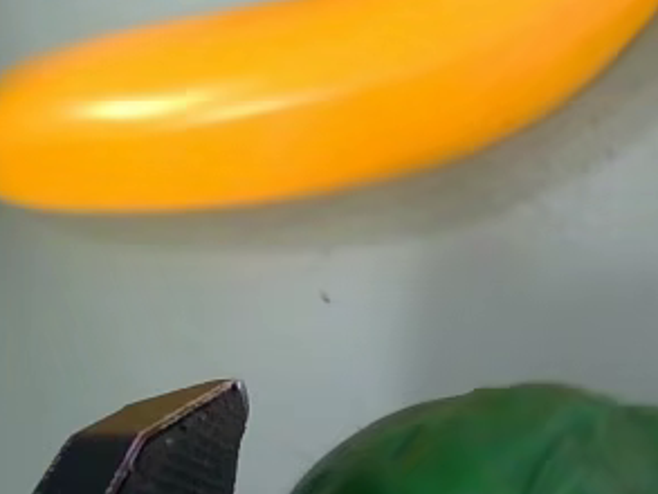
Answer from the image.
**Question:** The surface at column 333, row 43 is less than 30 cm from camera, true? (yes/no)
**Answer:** Yes

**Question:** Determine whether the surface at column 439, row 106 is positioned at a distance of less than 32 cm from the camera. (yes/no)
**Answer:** Yes

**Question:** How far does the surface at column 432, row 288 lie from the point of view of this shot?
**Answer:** 15.2 cm

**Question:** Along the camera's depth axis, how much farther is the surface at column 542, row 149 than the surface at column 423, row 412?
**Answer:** 6.3 cm

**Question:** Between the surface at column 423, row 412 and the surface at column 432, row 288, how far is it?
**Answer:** 5.8 cm

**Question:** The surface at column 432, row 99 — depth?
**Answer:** 15.1 cm

